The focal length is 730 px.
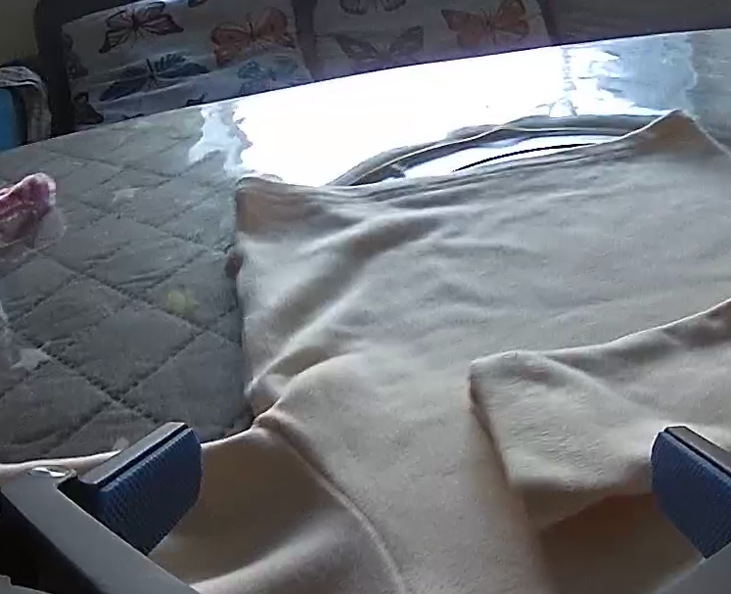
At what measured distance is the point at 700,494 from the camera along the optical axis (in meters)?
0.108

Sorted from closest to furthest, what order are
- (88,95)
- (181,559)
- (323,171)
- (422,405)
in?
1. (181,559)
2. (422,405)
3. (323,171)
4. (88,95)

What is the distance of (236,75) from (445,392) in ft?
4.937

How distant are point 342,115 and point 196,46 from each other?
1.296m

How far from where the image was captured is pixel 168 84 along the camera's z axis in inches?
62.74

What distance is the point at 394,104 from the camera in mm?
547

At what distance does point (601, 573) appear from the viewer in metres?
0.180

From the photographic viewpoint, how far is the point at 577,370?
23.8 centimetres

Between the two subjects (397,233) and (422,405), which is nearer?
(422,405)

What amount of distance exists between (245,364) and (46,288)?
0.520ft

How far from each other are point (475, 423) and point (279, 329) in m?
0.095

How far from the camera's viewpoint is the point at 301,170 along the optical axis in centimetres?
45.6

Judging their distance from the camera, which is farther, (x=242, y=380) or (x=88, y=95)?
(x=88, y=95)

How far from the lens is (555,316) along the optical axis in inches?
11.34

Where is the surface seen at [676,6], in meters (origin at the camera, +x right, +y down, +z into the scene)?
(0.833, -0.784, 1.725)

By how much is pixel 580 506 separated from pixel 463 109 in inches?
14.97

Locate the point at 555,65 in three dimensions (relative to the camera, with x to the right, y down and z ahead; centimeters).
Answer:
(16.1, -19.9, 58.8)

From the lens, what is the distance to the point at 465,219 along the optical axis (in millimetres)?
368

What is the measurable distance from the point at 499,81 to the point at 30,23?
69.75 inches

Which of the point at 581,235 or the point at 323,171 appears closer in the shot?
the point at 581,235

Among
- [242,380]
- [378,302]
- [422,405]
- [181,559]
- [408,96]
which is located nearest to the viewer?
[181,559]

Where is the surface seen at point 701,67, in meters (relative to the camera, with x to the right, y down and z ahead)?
(0.281, -0.193, 0.545)

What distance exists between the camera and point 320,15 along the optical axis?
1.729 metres
